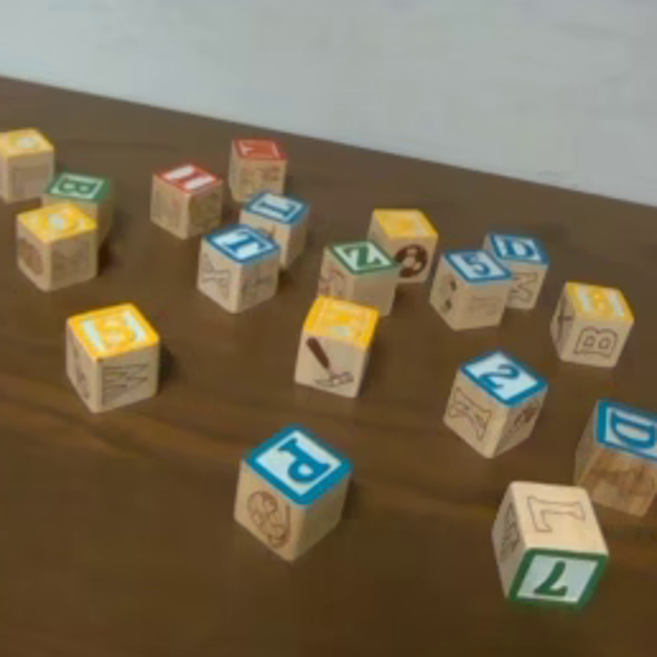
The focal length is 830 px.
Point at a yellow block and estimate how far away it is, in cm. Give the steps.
Position in the image: (110, 329)
Edges: (79, 339), (148, 322)
Size in pixels = sqrt((148 - 79)^2 + (339 - 322)^2) = 71 px
Real size ≈ 2.9 cm
Distance from the camera = focal length * real size / size in pixels = 830 * 2.9 / 71 = 33.9 cm
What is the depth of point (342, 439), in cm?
35.6
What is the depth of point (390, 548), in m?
0.311
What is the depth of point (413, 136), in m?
0.620
